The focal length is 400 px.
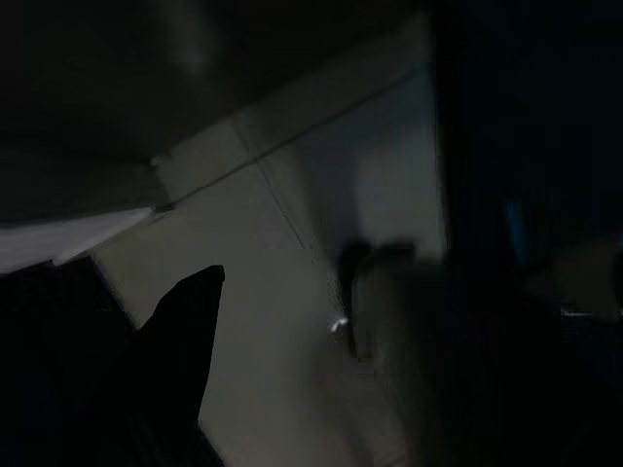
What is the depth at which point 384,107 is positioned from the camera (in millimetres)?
617

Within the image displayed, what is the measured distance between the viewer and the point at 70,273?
675mm

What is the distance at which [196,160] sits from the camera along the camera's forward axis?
62.8 cm

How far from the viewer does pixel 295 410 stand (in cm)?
68.4

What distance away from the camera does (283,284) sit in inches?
25.68

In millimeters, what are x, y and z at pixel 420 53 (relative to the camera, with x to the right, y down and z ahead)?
(164, -281, 617)

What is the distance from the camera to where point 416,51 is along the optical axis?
2.024ft

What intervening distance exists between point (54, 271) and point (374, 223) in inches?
21.77

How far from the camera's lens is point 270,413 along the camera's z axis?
2.251ft

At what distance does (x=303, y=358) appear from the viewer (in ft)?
2.194

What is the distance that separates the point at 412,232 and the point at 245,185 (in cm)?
27.8

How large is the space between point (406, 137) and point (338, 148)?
0.109 metres

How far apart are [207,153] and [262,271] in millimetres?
209

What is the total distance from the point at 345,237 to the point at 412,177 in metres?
0.144

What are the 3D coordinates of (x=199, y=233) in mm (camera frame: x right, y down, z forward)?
(-189, 2, 644)

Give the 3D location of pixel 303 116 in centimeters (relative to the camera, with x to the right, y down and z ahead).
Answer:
(-1.8, -18.2, 61.7)

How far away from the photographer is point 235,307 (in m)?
0.658

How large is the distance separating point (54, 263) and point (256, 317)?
1.034 feet
